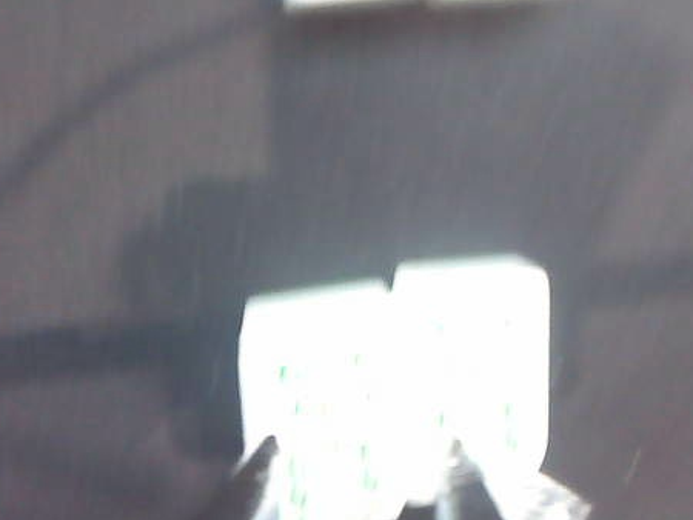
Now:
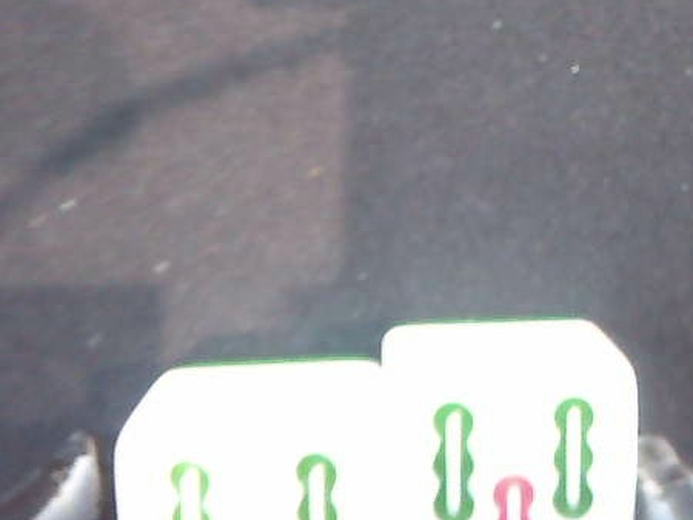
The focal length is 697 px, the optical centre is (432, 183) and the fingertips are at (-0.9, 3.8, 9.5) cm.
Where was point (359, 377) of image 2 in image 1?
[380, 302]
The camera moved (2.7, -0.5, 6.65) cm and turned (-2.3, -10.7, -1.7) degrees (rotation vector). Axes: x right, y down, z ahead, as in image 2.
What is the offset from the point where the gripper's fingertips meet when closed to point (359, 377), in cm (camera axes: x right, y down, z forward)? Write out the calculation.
Match in image 1: (380, 302)
Lens distortion: small
Corrected for the turn = (380, 302) rotated by (2.3, 10.7, 1.7) degrees = (507, 274)
Disparity in x = 507 - 359 = 148 px
Pixels from centre = 507 - 432 = 75 px
Depth = (focal length · move right - pixels from centre · move ahead) / disparity = (697 · 2.7 - 75 · 6.65) / 148 = (1881.9 - 498.75) / 148 = 1383.15 / 148 = 9.3 cm
Right of the camera = (x - centre x) · depth / focal length = (359 - 432) · 9.3 / 697 = -1.0 cm
Down from the camera = (y - centre y) · depth / focal length = (377 - 183) · 9.3 / 697 = 2.6 cm
From the fingertips = (right, down, depth) - fingertips = (-1.0, 2.6, 9.3) - (-0.9, 3.8, 9.5) = (-0.1, -1.2, -0.2) cm
Between the fingers? maybe
